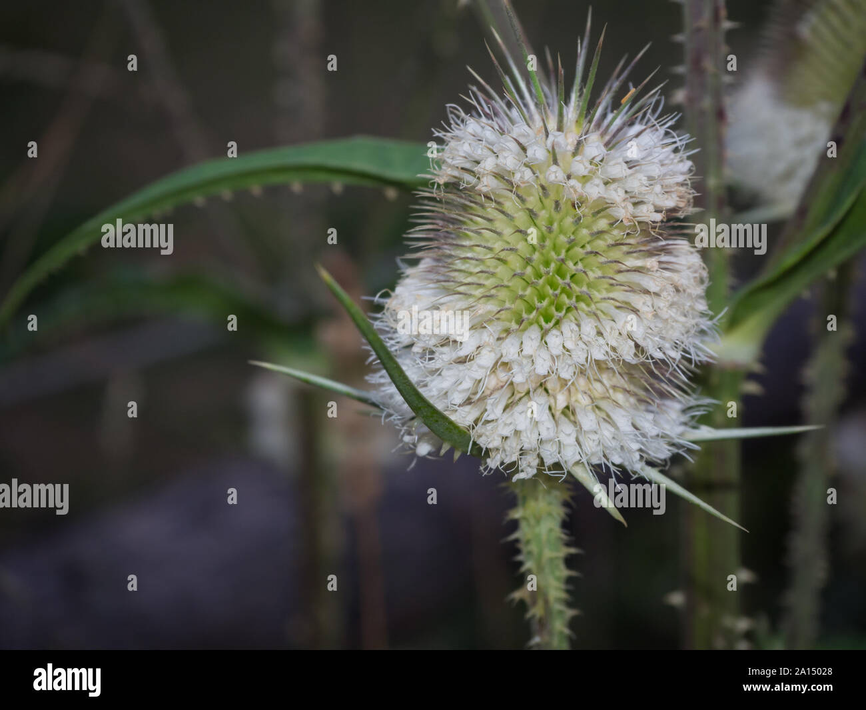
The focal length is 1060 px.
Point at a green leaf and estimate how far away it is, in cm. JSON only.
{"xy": [403, 379], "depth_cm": 13.9}
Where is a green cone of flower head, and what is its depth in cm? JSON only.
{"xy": [551, 281], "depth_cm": 15.9}
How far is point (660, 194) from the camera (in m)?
0.154
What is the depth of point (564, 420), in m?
0.159
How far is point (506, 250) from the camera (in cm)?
15.8
